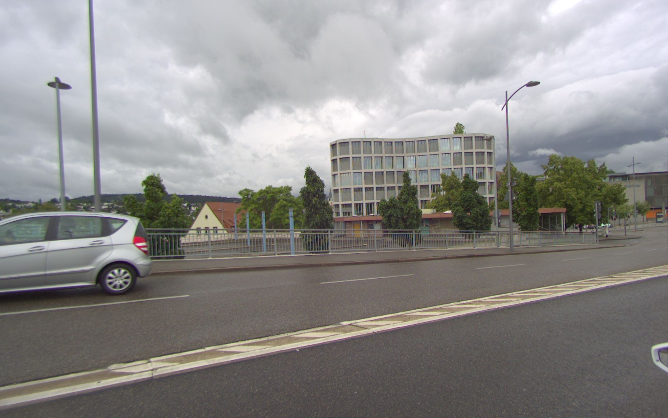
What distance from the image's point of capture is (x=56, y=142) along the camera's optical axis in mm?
11264

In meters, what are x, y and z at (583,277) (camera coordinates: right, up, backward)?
(6.29, -1.60, -8.73)

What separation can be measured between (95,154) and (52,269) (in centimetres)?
405

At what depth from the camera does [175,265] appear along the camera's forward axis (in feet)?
23.8

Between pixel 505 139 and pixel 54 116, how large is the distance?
20.2 metres

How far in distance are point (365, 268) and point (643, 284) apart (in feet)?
21.9

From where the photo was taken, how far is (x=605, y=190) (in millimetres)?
45634

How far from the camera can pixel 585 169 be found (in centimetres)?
5171

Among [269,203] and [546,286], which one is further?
[269,203]

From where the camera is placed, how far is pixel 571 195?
1774 inches

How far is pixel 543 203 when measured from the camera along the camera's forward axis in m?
50.0

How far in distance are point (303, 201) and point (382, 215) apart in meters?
5.17

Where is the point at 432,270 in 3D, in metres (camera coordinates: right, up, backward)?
(2.86, -1.69, -10.18)

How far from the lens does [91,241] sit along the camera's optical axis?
649 centimetres

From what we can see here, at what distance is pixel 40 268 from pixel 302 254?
26.7 feet

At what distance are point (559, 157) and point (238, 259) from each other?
169ft

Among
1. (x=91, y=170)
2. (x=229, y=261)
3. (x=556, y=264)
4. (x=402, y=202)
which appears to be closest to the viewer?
(x=91, y=170)

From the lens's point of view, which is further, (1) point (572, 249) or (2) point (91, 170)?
(1) point (572, 249)

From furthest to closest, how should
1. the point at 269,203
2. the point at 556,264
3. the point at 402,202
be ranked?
the point at 269,203 > the point at 402,202 > the point at 556,264

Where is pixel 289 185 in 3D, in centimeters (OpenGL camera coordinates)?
(-814, 433, -5939)

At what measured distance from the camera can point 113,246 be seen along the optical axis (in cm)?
666

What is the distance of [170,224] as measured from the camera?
7183 millimetres

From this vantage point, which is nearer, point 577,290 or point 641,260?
point 577,290
